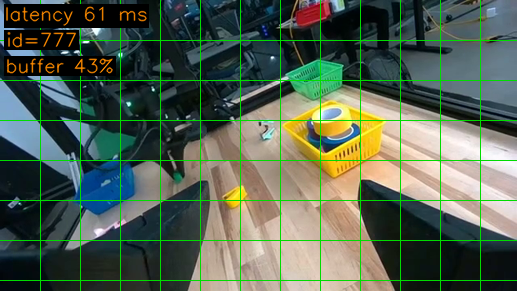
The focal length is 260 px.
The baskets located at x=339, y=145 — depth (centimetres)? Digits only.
39.3
